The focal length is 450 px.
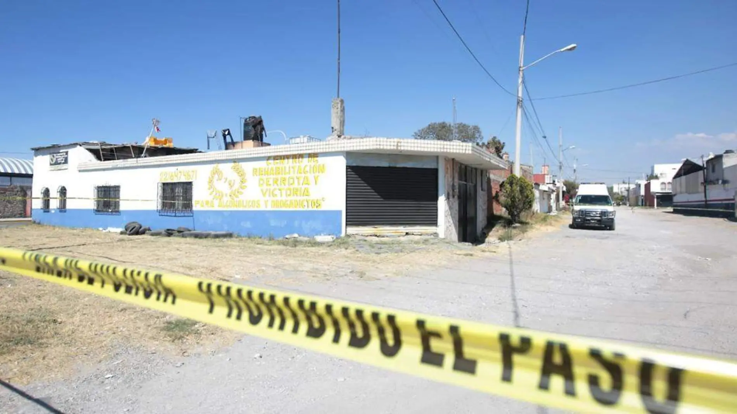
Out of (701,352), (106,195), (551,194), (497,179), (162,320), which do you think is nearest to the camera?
(701,352)

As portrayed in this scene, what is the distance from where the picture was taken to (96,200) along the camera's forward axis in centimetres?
2211

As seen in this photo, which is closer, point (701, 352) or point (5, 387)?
point (5, 387)

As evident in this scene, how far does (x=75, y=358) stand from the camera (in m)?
4.34

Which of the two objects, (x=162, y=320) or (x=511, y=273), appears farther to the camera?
(x=511, y=273)

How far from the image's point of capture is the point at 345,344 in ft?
7.13

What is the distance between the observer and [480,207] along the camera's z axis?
22500 millimetres

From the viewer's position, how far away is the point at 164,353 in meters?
4.50

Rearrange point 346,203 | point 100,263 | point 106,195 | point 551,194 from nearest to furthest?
point 100,263, point 346,203, point 106,195, point 551,194

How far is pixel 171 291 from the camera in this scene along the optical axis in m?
2.92

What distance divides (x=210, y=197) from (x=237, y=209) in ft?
5.18

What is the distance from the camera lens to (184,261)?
10.0m

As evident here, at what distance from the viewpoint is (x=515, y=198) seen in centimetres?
2164

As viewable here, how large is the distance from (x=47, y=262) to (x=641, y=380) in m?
4.20

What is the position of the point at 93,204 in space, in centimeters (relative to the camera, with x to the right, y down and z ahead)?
(-1377, -15, 2228)

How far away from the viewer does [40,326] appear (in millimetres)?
5016

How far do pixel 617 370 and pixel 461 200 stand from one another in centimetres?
1676

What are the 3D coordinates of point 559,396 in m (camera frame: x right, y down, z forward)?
(0.71, 0.71, 1.66)

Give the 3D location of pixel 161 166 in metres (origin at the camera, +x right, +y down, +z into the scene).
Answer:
(-9.08, -1.77, 19.50)

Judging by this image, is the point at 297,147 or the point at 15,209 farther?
the point at 15,209

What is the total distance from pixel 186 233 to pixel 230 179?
2.62 meters

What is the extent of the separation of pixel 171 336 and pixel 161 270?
13.3 ft

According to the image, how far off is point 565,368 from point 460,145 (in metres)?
13.8
